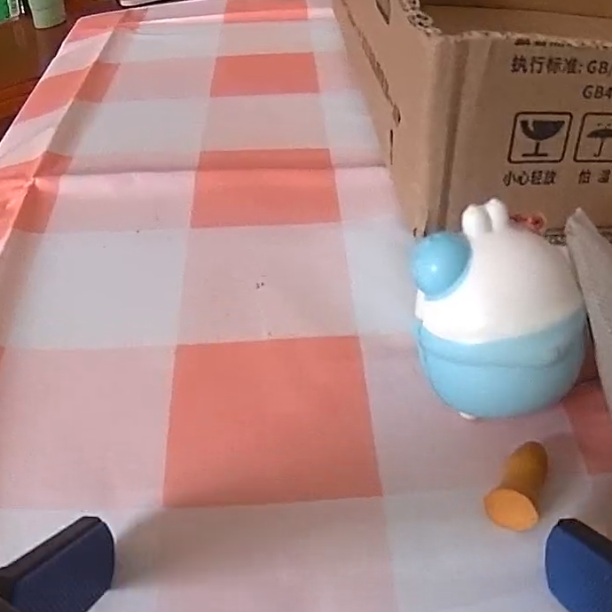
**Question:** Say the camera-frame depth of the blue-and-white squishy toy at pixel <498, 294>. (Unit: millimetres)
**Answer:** 150 millimetres

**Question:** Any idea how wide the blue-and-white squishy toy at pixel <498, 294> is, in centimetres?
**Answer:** 4.1 centimetres

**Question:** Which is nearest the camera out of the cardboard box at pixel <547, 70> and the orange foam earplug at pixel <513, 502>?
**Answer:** the orange foam earplug

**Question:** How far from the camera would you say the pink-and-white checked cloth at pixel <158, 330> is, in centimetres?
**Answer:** 19.8 centimetres

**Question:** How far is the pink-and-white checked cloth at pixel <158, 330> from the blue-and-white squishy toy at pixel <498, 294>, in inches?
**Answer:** 4.1 inches

